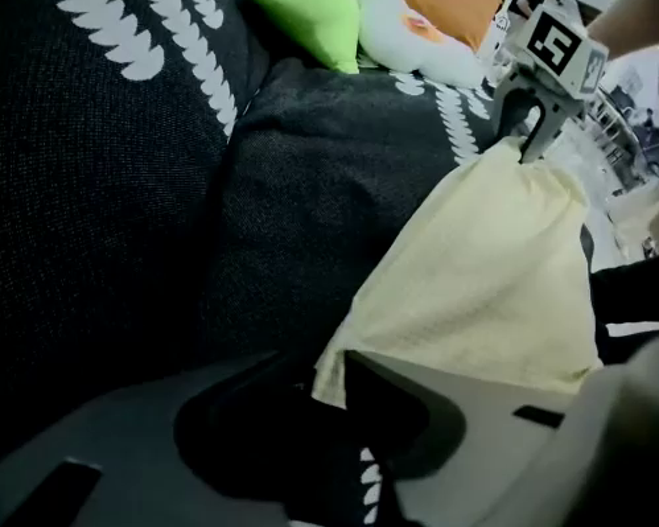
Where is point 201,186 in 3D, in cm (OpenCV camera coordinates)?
(-10.8, -6.5, 14.3)

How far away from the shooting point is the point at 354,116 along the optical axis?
0.197 meters

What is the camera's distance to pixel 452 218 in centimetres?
15.2

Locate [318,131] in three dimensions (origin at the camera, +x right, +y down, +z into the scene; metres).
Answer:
(-0.009, -0.138, 0.185)

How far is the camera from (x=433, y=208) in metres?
0.154

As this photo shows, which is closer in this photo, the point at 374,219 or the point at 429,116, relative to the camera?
the point at 374,219

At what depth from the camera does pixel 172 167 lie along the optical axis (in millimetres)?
112

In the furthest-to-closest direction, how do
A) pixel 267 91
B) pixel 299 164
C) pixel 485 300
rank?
pixel 267 91
pixel 299 164
pixel 485 300

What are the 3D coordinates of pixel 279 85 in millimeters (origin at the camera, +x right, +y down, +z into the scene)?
(-64, -244, 211)

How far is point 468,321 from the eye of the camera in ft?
0.453

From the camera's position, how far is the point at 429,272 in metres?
0.143

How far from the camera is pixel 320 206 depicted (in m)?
0.160

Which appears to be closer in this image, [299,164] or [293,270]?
[293,270]

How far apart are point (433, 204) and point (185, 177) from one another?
203 millimetres

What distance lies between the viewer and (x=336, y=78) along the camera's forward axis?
22.3 cm

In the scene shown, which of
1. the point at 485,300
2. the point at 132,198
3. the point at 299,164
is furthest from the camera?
the point at 299,164

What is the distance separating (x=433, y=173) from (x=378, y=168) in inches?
2.32

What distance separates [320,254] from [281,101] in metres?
0.203

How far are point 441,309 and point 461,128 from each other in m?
0.244

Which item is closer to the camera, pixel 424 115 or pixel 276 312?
pixel 276 312

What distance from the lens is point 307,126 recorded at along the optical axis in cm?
18.6

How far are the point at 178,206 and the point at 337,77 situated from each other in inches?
11.03

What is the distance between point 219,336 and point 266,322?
0.034 metres
